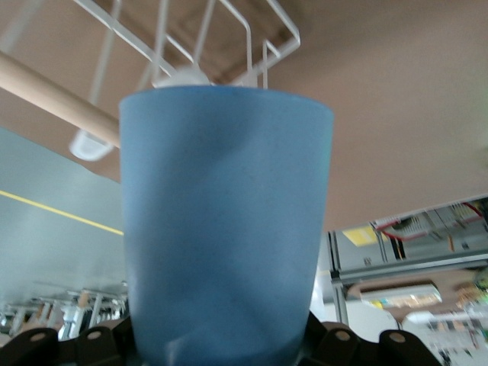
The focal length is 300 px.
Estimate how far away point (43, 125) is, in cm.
39.6
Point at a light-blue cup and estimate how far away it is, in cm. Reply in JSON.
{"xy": [226, 163], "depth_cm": 8.1}
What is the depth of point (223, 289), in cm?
8.8
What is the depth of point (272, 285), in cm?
9.1
